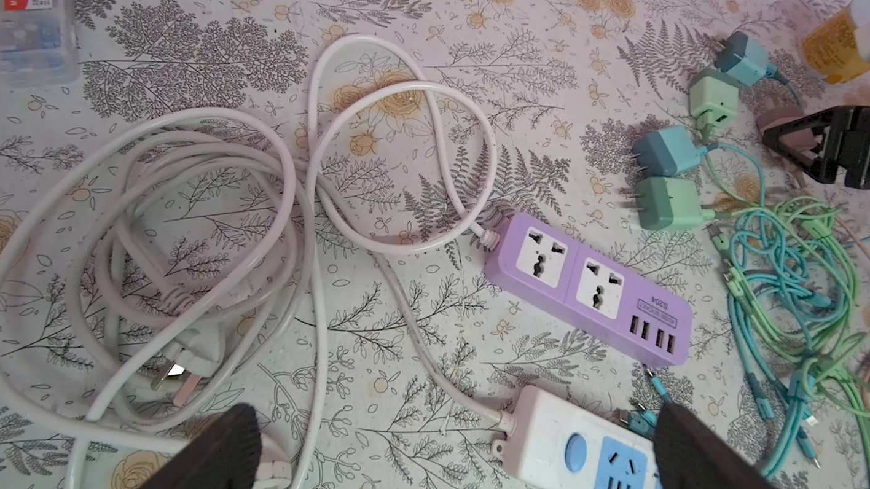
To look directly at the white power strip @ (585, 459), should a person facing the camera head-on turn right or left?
left

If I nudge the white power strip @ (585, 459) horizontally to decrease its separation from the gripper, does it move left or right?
left

